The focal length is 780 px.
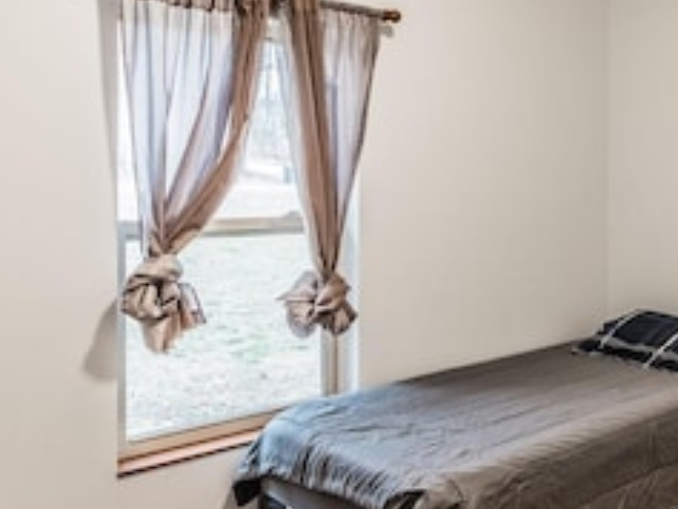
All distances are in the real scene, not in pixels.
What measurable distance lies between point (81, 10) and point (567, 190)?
2231mm

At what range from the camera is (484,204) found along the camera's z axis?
131 inches

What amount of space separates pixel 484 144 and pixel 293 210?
37.1 inches

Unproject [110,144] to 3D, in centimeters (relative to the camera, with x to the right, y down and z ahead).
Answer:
(-62, -33, 245)

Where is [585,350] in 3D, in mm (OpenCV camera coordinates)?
(1135, 438, 3455)

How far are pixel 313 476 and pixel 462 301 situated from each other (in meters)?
1.14

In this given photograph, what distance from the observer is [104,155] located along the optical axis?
2450mm

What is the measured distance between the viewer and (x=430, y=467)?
7.09 ft

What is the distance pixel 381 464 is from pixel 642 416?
3.03ft

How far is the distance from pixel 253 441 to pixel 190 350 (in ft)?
1.19

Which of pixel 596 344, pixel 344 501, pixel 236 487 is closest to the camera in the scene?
pixel 344 501

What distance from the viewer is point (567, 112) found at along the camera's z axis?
141 inches

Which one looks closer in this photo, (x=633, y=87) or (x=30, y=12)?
(x=30, y=12)

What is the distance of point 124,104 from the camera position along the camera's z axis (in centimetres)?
251

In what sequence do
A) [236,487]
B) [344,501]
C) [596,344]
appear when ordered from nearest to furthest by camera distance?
[344,501] < [236,487] < [596,344]

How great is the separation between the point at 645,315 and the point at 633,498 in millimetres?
1175

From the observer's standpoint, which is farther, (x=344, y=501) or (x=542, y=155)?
(x=542, y=155)

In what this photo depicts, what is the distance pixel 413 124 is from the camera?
3072 millimetres

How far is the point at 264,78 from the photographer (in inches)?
107

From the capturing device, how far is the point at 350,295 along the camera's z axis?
298cm

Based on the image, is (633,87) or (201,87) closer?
(201,87)

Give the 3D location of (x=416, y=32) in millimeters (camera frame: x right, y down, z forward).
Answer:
(321, -881, 3045)

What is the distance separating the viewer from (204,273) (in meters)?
2.72
